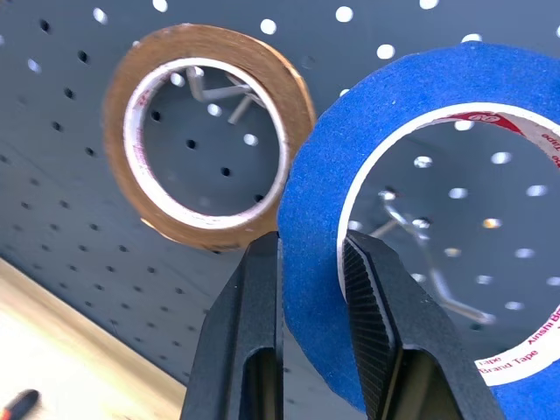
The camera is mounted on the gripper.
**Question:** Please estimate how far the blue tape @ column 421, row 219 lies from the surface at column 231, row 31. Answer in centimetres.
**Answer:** 12

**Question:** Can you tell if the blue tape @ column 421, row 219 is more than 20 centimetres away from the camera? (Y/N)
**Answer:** N

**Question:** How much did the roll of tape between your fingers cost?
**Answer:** I can't tell its price from the photo.

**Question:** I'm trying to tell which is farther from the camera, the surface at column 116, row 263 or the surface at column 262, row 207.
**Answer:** surface at column 116, row 263

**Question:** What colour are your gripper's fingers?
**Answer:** Black or dark grey

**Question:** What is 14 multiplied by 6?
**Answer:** 14 multiplied by 6 is 84.

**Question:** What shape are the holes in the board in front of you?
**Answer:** Round

